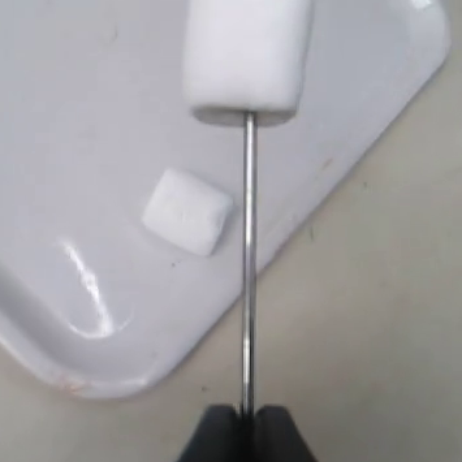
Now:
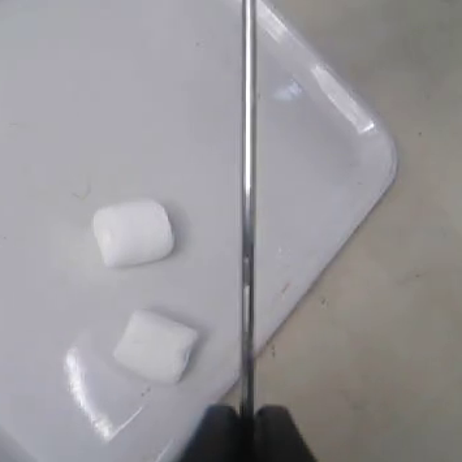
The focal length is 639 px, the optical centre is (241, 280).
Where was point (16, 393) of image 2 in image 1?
[38, 249]
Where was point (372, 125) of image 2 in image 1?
[429, 2]
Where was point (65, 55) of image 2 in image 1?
out of view
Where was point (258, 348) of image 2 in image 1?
[295, 227]
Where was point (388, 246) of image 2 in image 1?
[435, 133]
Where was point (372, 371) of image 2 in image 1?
[412, 262]
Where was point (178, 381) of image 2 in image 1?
[211, 254]
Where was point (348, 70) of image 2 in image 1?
out of view
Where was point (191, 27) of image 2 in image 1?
out of view
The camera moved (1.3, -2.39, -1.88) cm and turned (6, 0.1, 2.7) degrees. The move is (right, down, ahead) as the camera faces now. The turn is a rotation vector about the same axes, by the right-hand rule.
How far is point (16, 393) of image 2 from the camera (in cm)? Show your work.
In image 1: (38, 249)
Lens distortion: small
Corrected for the turn = (38, 249) rotated by (-6, -0.1, -2.7) degrees = (37, 326)
Shift in y = 326 - 393 = -67 px
Pixels from centre = 326 - 280 = 46 px
Depth = (focal length × move down - pixels from centre × move ahead) / shift = (639 × (-2.39) - 46 × (-1.88)) / (-67) = (-1527.21 - (-86.48)) / (-67) = -1440.73 / (-67) = 21.5 cm
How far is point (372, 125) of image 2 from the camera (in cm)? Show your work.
In image 1: (429, 2)
Lens distortion: small
Corrected for the turn = (429, 2) rotated by (-6, -0.1, -2.7) degrees = (409, 70)
Shift in y = 70 - 125 = -55 px
Pixels from centre = 70 - 280 = -210 px
Depth = (focal length × move down - pixels from centre × move ahead) / shift = (639 × (-2.39) - (-210) × (-1.88)) / (-55) = (-1527.21 - 394.8) / (-55) = -1922.01 / (-55) = 34.9 cm
